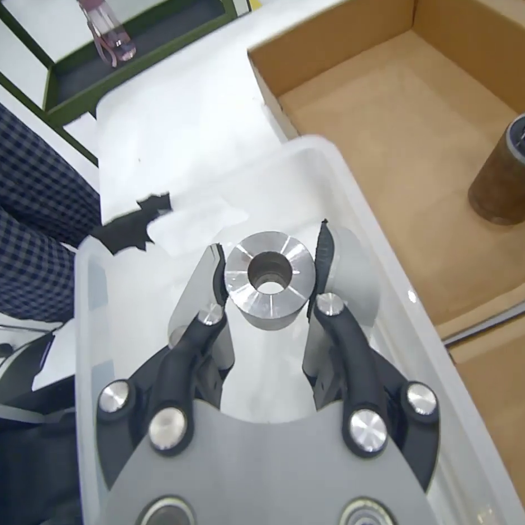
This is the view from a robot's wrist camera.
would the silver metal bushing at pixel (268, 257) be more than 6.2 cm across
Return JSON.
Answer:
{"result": false}
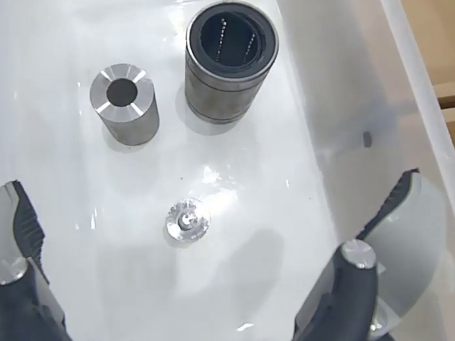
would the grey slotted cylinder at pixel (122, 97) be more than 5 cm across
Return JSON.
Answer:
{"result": false}
